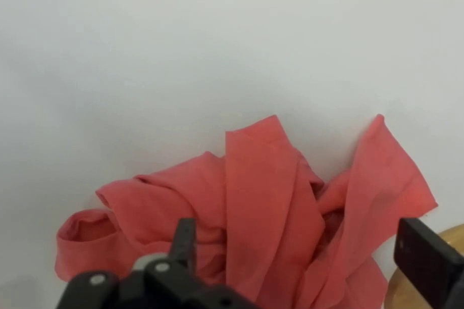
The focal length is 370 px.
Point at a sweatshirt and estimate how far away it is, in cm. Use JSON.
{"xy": [259, 192], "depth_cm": 25.9}
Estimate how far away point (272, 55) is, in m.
0.267
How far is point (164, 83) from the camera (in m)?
0.273
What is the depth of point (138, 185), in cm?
25.4
